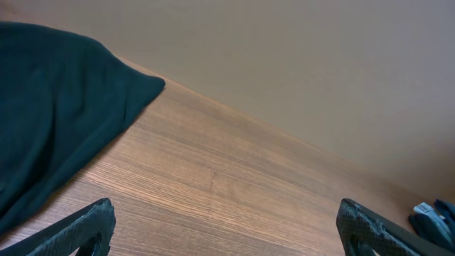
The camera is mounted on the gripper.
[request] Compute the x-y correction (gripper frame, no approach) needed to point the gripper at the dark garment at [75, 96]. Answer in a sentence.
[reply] The sideways and vertical offset from the gripper's axis to the dark garment at [75, 96] is 22.6 centimeters to the left and 3.4 centimeters down.
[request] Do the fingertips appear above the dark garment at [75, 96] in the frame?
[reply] No.
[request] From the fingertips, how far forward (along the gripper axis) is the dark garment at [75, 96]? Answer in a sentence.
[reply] The remaining forward travel before the fingers are even with the dark garment at [75, 96] is 25.3 centimeters.
